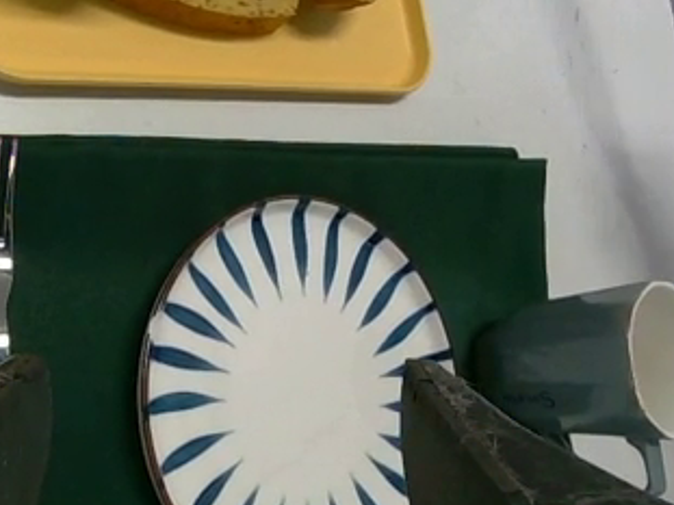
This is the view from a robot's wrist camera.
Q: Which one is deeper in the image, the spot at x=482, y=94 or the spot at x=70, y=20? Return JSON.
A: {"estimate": "spot at x=482, y=94"}
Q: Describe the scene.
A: A round plate with a pattern of radiating marks sits on a cloth on a light table, with a mug lying on its side to the right. A tray holding what looks like bread is at the top, and a shiny metal utensil is at the left edge. Dark gripper fingers show at the bottom of the view.
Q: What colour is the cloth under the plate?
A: Dark green
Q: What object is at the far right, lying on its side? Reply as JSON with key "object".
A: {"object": "mug"}
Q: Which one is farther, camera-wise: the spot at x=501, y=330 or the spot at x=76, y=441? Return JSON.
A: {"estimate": "spot at x=501, y=330"}
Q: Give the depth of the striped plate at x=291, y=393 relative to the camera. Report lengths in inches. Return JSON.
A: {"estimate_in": 16.8}
